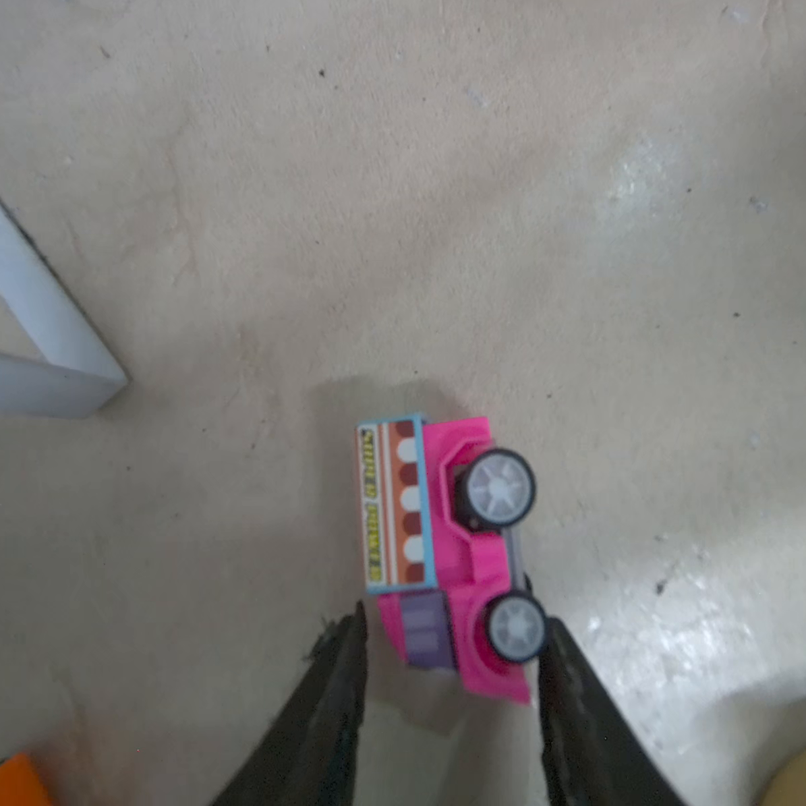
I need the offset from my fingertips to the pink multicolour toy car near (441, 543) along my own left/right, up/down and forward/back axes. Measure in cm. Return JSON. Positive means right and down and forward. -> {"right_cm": -0.2, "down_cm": -2.7, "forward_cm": 0.1}
